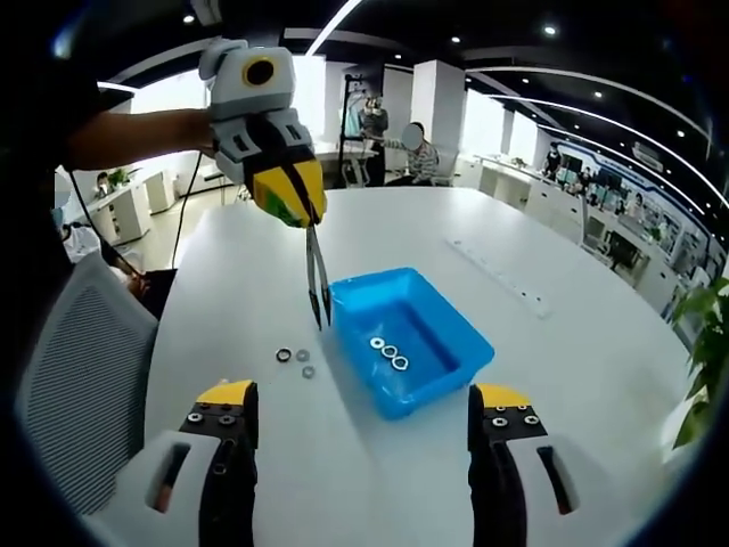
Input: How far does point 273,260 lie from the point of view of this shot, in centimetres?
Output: Estimated at 41.6 cm.
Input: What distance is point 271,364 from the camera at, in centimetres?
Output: Approximately 24.1 cm.
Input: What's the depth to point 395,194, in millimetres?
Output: It's about 827 mm away.
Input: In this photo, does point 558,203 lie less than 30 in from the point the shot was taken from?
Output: No.
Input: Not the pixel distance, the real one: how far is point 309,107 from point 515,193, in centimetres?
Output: Best guess: 347.8 cm.
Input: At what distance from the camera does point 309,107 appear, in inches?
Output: 124.8 in from the camera.
